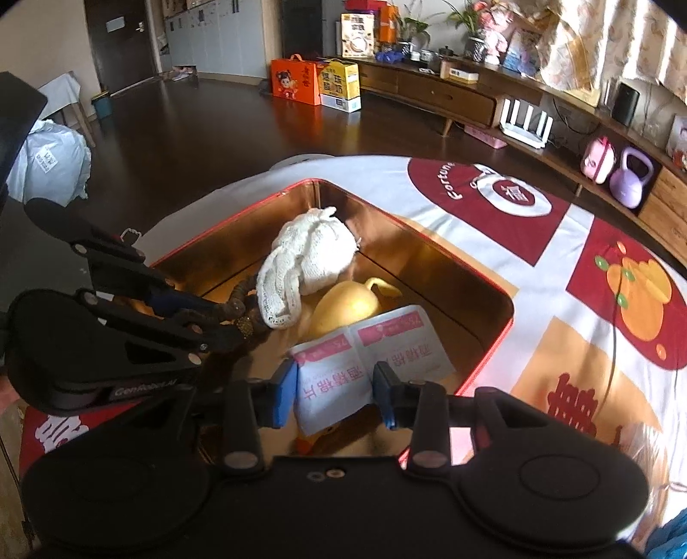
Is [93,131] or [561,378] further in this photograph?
[93,131]

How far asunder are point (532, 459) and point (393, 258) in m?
0.199

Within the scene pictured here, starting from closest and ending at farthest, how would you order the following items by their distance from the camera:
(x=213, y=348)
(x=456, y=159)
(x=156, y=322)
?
(x=156, y=322) → (x=213, y=348) → (x=456, y=159)

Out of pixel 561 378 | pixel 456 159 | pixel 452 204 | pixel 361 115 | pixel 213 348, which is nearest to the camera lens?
pixel 213 348

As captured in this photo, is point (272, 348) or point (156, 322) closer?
point (156, 322)

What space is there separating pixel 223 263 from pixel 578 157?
176.8 centimetres

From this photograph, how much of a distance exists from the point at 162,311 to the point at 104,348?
80mm

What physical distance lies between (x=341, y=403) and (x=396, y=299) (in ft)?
0.364

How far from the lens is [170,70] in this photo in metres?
3.381

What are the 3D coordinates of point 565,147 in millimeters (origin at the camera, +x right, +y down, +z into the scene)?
(1231, -787, 1265)

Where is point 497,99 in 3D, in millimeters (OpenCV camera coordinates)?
(785, -942, 1207)

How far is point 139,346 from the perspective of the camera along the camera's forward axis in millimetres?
107

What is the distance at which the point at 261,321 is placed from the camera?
0.686 feet

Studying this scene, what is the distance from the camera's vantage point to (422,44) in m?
1.526

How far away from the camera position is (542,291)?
25.3 centimetres

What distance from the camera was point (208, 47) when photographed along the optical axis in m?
2.521

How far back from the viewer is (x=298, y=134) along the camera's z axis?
162.9cm

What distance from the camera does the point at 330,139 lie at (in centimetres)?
156.5

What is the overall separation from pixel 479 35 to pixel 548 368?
5.973 feet

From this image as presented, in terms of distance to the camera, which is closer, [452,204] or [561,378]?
[561,378]

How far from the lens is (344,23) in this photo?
57.43 inches

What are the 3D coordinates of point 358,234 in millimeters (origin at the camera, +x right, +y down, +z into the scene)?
(18, -47, 253)

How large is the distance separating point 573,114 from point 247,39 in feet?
8.489
